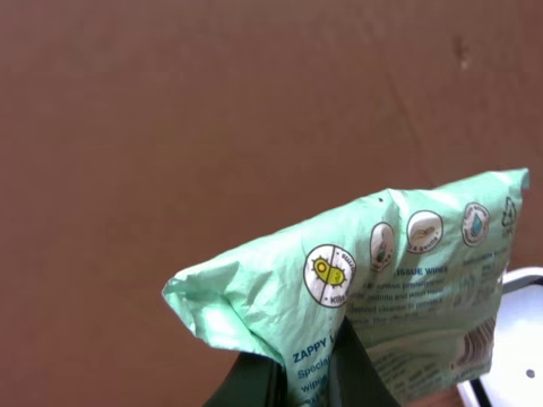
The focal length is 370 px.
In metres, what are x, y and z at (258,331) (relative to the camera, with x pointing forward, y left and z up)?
(0.072, 0.002, -0.025)

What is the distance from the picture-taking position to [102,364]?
418mm

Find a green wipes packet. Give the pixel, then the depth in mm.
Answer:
(393, 287), 91 mm

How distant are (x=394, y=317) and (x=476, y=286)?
2.9 centimetres

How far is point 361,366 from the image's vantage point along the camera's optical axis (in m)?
0.066

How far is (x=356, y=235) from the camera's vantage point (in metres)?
0.081

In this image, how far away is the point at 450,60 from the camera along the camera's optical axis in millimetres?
224

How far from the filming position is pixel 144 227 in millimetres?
317

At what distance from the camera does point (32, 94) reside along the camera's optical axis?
27.4cm

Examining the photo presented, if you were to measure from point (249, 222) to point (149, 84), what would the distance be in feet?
0.406

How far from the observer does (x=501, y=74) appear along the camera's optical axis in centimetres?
22.4

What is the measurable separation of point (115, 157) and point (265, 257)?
0.806 feet

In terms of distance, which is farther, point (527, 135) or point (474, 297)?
point (527, 135)

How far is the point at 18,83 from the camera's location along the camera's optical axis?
0.889ft

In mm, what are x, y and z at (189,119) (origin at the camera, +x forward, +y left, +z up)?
(265, 57, 59)

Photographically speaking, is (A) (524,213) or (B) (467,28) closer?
(B) (467,28)

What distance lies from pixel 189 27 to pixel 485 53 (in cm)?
18.8
